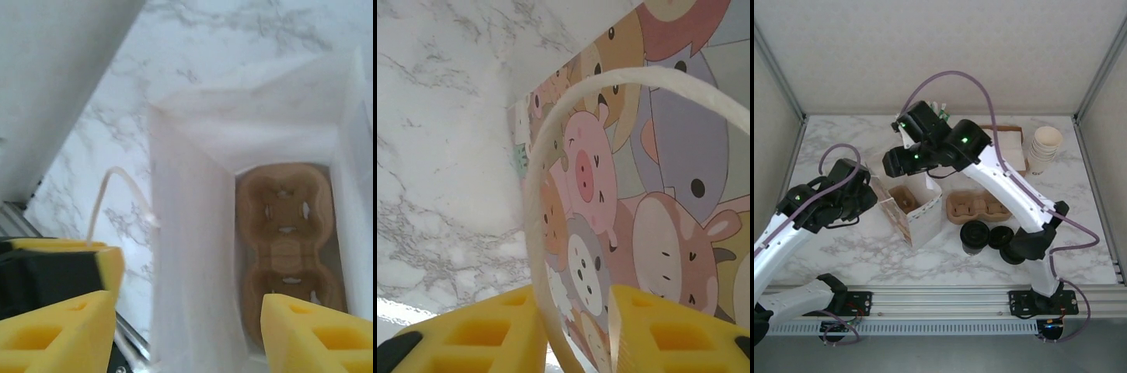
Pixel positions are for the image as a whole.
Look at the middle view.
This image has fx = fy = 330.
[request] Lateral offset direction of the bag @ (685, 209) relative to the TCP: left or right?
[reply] right
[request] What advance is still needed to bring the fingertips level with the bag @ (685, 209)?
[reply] approximately 0.025 metres
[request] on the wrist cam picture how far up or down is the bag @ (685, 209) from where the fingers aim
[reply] 0.017 metres up
